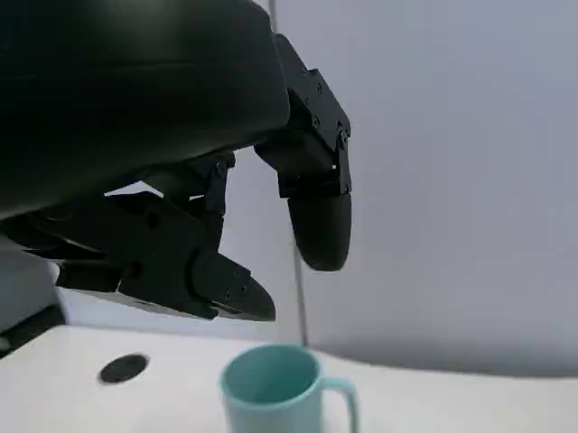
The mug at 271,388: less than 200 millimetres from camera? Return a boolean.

false

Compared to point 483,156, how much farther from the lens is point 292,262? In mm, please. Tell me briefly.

Subtracting the depth of point 483,156 from that of point 292,262 gives 85 millimetres.

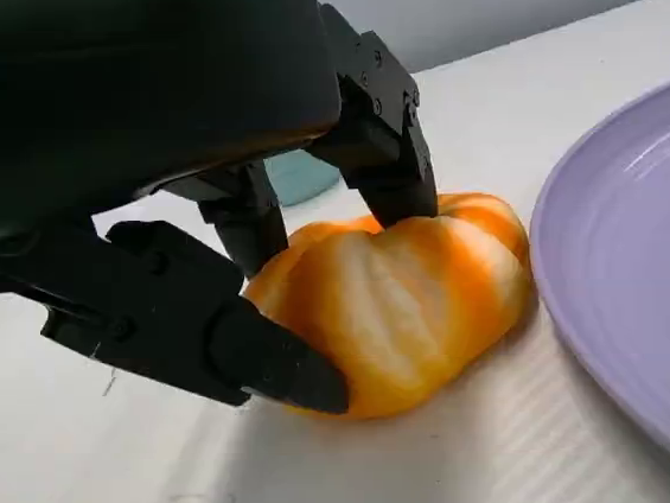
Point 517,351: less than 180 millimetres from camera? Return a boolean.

true

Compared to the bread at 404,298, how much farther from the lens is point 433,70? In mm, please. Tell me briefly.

Subtracting the depth of the bread at 404,298 from that of point 433,70 gives 268 millimetres.

